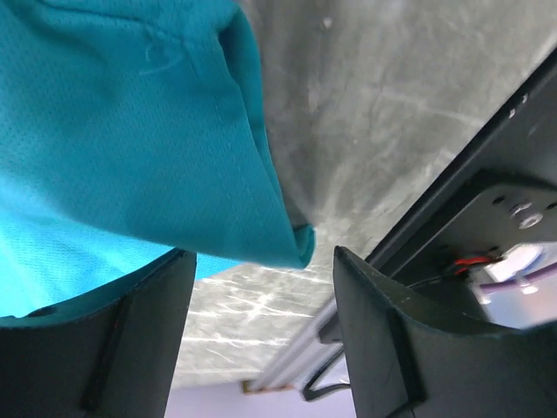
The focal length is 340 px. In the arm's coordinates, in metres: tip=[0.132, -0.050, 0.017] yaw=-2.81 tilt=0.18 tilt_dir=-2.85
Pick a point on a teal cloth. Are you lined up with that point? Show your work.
Teal cloth: at (136, 156)
Spot straight below the gripper: (258, 221)
Offset right in the image ≈ -0.037 m
Offset up in the image ≈ 0.058 m
Image right, in the arm's axes = (cos(yaw), sin(yaw)) = (cos(-2.81), sin(-2.81)) = (-0.946, -0.326)
Image up, in the arm's axes = (-sin(yaw), cos(yaw)) = (0.326, -0.946)
Move = offset right * image right + offset up * image up = -0.037 * (-0.946, -0.326) + 0.058 * (0.326, -0.946) = (0.054, -0.043) m
Goal = tip + move = (0.132, -0.050) + (0.054, -0.043) = (0.186, -0.093) m
Distance to move = sqrt(0.054^2 + (-0.043)^2) = 0.069 m
Lined up (within 0.02 m)? 0.069 >= 0.02, so no
